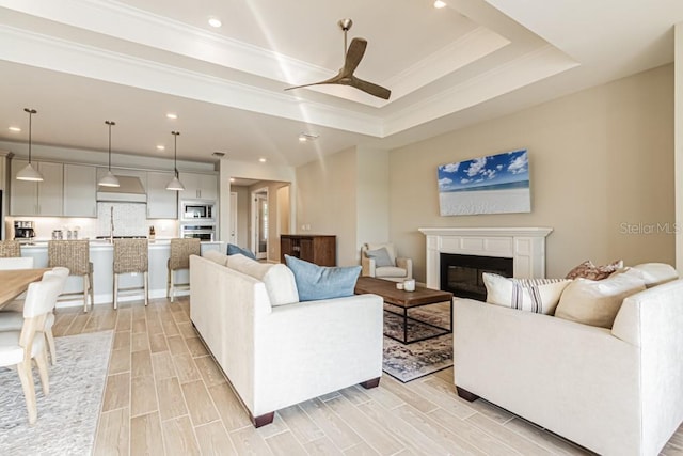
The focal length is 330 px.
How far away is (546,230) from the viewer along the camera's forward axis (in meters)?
4.05

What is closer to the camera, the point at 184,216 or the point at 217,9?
the point at 217,9

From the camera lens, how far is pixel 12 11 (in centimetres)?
265

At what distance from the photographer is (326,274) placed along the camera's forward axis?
228 centimetres

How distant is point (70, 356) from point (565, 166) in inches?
216

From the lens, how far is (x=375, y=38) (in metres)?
3.49

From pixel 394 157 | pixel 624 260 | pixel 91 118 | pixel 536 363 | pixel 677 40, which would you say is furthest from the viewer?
pixel 394 157

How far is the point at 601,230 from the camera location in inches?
145

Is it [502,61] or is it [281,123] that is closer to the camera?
[502,61]

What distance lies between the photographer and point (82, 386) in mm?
2393

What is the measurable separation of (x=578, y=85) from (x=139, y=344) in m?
5.38

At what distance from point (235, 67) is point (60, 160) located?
4602mm

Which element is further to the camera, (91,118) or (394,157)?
(394,157)

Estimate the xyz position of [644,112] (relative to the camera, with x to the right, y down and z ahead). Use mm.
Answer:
(3061, -1166, 3367)

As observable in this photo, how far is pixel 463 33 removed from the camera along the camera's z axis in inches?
135

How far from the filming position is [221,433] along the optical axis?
186 cm

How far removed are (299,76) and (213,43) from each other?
3.29ft

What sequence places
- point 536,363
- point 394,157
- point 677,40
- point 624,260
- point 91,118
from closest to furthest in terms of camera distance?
point 536,363, point 677,40, point 624,260, point 91,118, point 394,157

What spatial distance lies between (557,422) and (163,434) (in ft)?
6.87

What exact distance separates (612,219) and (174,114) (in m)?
5.38

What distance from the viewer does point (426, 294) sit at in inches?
131

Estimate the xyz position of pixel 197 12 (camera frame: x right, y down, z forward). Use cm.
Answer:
(-131, -196, 303)

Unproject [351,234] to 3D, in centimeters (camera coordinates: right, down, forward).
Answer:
(19, 12, 628)
